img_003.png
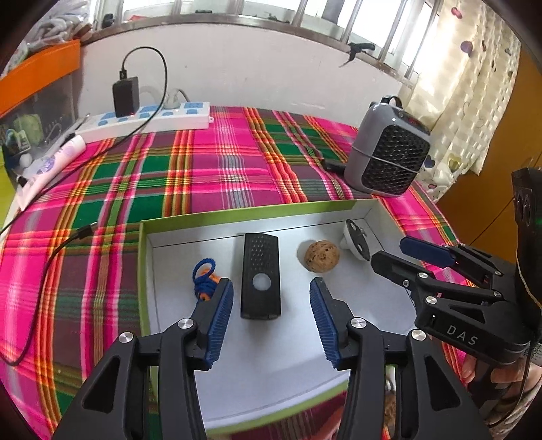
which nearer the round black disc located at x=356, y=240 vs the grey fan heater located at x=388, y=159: The round black disc
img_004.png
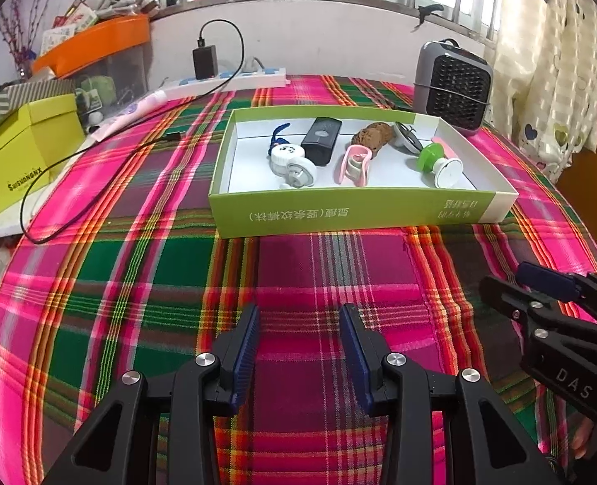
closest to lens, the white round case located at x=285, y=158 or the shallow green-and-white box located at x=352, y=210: The shallow green-and-white box
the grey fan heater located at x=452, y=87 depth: 24.8 centimeters
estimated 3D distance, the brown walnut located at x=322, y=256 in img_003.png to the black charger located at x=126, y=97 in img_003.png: 36.6 centimeters
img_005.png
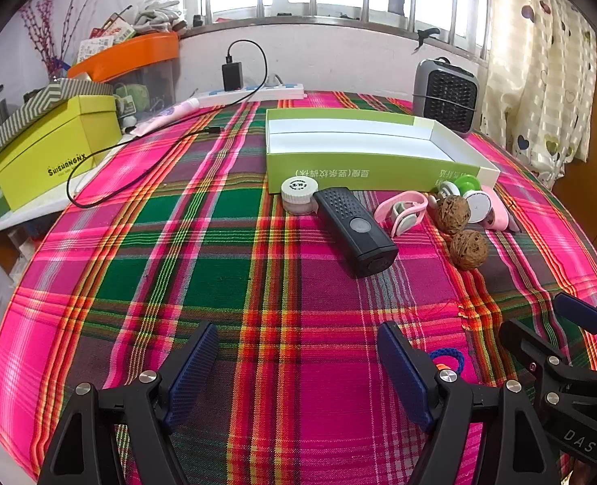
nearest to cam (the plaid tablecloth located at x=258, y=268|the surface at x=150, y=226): The plaid tablecloth located at x=258, y=268
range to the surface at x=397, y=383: 8.1 centimeters
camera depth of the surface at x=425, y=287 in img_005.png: 13.7 centimeters
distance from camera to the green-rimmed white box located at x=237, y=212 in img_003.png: 16.1 centimeters
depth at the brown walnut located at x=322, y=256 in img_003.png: 16.6 centimeters
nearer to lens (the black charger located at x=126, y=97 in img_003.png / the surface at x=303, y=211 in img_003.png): The surface at x=303, y=211 in img_003.png
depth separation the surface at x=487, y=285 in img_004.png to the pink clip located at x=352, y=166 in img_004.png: 6.8 centimeters
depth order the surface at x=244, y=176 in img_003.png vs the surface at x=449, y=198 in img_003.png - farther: The surface at x=449, y=198 in img_003.png
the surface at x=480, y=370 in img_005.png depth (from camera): 9.6 centimeters
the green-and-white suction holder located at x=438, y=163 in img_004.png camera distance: 19.1 centimeters
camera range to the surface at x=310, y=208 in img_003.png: 18.9 centimeters
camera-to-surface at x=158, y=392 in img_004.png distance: 6.2 centimeters
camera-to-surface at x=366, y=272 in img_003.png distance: 19.3 centimeters
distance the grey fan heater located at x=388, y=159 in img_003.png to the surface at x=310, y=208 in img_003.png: 14.0 centimeters
